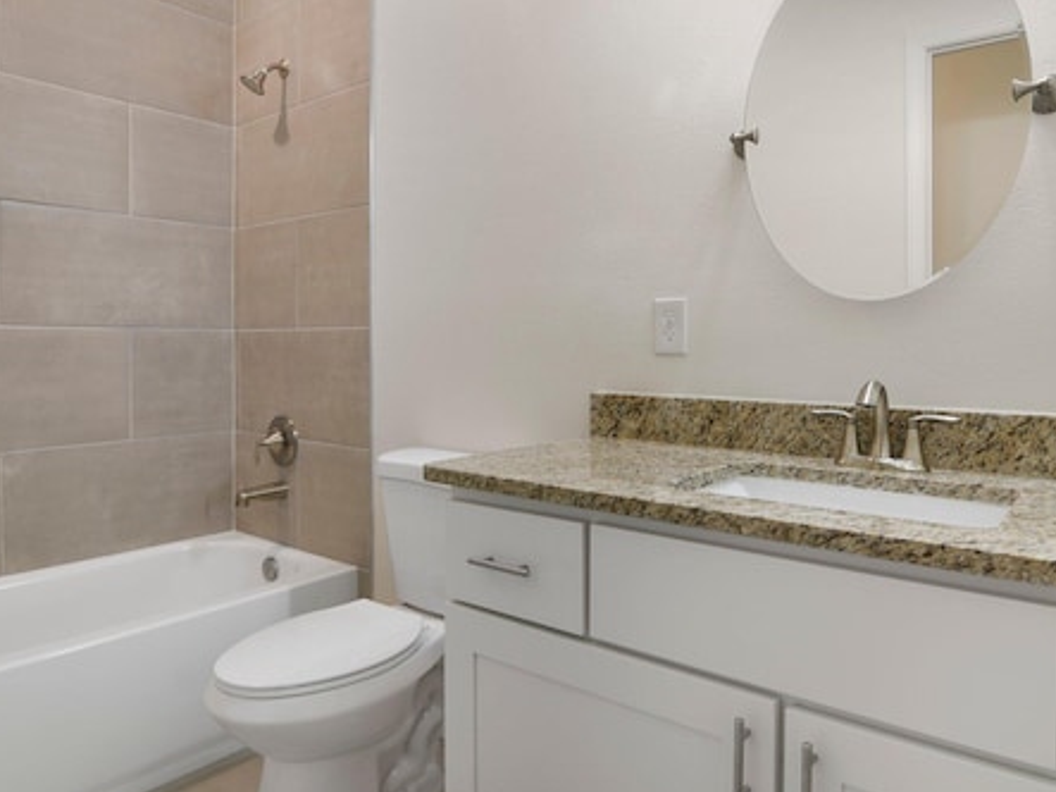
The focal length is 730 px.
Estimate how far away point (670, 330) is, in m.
1.554
